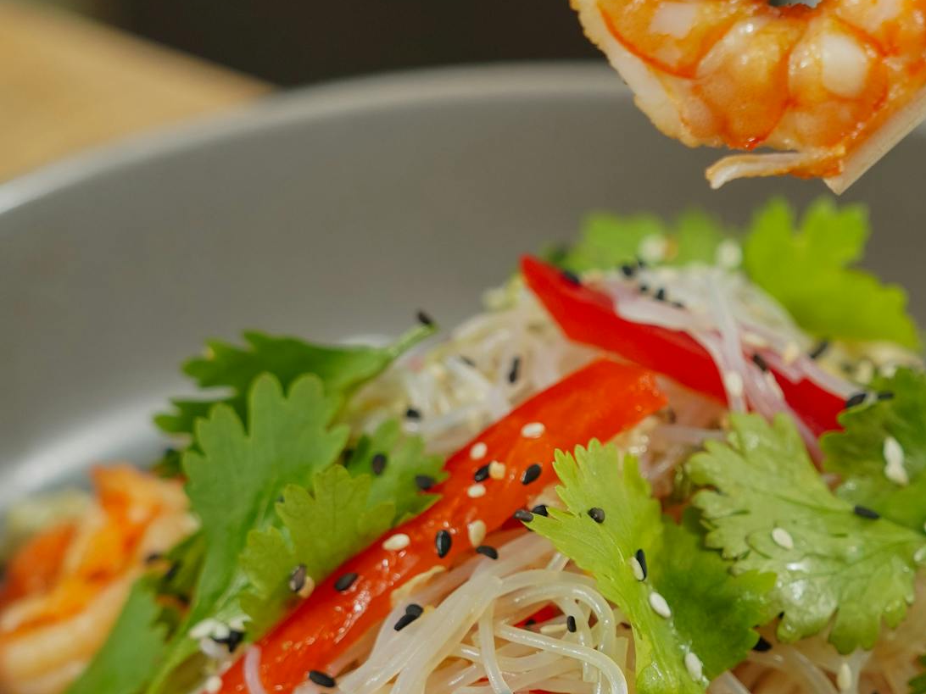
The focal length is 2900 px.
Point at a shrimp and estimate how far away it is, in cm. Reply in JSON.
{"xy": [723, 6], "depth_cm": 31.2}
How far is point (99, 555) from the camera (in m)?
0.383
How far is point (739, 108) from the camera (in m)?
0.315
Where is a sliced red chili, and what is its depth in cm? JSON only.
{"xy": [452, 515], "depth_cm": 35.3}
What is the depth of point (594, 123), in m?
0.455
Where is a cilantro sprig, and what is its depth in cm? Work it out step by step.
Position in the image: (654, 576)
Edges: (565, 451), (719, 674)
Span in the image = sqrt((719 - 565)^2 + (674 - 451)^2) = 271 px
True span ≈ 3.2 cm
Distance = focal length * true span / span in the image = 2900 * 3.2 / 271 = 34.2 cm
